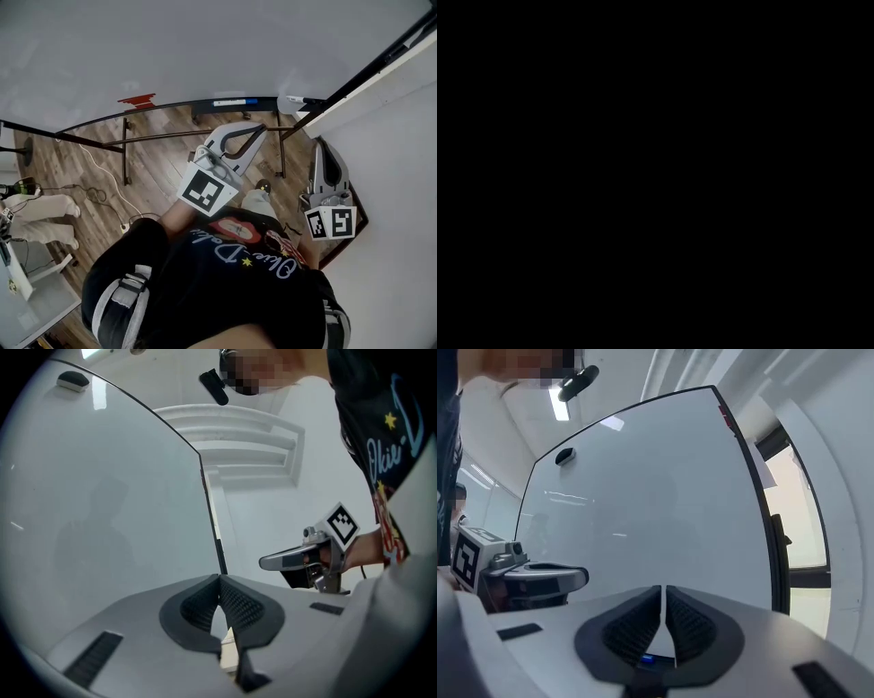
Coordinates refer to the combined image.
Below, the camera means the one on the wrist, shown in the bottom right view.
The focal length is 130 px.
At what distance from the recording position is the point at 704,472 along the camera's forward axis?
32.1cm

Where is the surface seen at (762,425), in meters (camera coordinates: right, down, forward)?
(0.656, -0.604, 0.581)

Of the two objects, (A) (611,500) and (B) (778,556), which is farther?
(A) (611,500)

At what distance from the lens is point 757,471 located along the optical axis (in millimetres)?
270

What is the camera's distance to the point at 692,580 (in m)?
0.277

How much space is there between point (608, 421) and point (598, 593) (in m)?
0.715

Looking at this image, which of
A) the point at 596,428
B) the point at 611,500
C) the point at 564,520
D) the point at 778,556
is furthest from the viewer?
the point at 596,428

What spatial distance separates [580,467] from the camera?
0.511m

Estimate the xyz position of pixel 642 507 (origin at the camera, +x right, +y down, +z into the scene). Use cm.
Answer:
(-3.4, -4.1, 35.9)

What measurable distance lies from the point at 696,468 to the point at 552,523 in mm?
590

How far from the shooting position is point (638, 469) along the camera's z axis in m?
0.395

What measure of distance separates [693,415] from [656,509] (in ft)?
1.165

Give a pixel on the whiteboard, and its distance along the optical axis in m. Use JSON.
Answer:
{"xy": [642, 489], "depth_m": 0.373}

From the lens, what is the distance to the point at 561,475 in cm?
55.3

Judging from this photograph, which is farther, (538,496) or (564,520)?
(538,496)

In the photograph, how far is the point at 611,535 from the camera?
376 mm

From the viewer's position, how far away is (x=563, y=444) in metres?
0.646

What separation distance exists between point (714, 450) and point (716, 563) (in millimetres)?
297
